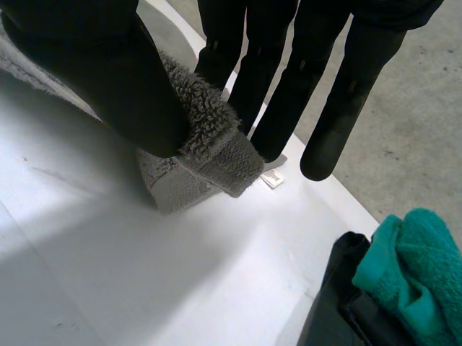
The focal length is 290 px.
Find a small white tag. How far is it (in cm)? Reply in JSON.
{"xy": [273, 179], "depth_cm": 36.3}
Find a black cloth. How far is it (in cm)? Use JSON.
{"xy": [339, 303], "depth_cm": 24.5}
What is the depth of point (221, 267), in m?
0.20
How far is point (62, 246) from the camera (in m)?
0.14
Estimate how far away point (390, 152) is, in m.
0.54
